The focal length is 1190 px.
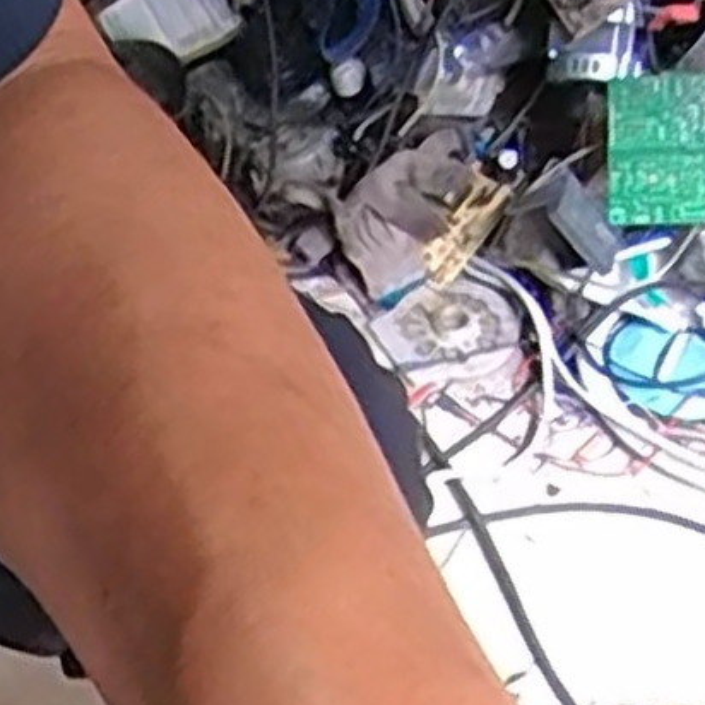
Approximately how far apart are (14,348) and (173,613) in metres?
0.08

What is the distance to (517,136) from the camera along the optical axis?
109.6cm

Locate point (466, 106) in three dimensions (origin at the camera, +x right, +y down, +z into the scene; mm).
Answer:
(107, -232, 1115)

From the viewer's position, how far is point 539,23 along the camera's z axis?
1.06 m

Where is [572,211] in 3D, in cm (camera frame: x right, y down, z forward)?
(17.2, -11.1, 93.0)

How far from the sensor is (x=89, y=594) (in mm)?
193

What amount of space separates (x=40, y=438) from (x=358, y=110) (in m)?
0.93

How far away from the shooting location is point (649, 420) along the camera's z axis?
0.95m

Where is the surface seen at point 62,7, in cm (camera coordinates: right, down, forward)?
(-7.0, -8.3, 28.5)

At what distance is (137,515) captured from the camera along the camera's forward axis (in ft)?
0.58

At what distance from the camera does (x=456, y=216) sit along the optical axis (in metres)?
1.06

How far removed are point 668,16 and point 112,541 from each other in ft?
2.92

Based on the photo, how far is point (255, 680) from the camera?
5.54 inches

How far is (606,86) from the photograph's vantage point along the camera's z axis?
0.98 metres

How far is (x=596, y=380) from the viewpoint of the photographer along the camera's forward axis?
975 millimetres

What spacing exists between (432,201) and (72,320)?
2.836 feet
